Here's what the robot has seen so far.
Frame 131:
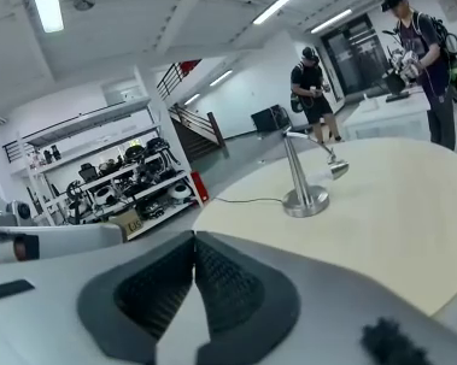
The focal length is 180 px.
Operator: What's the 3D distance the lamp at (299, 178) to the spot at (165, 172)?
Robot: approximately 2.38 metres
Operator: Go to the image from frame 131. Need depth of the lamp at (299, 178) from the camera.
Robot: approximately 0.56 metres
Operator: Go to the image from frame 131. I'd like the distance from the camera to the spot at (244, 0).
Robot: approximately 2.07 metres
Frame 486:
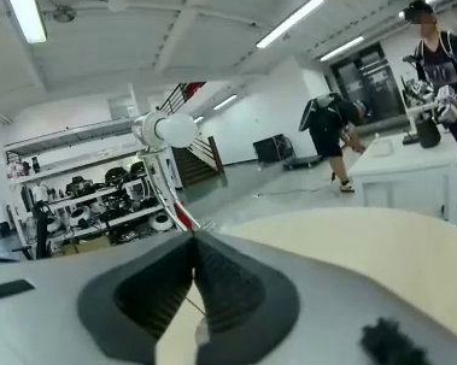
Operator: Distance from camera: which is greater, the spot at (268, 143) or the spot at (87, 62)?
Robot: the spot at (268, 143)
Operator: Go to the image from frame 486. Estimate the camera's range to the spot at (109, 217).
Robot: approximately 2.08 metres
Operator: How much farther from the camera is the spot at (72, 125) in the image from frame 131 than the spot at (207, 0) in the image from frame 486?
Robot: 0.46 metres
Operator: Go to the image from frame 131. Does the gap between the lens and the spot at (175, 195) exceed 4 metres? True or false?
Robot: false
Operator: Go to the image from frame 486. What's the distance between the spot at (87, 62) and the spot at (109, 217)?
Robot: approximately 2.31 metres
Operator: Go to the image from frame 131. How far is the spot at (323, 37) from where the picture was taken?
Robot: approximately 4.60 metres
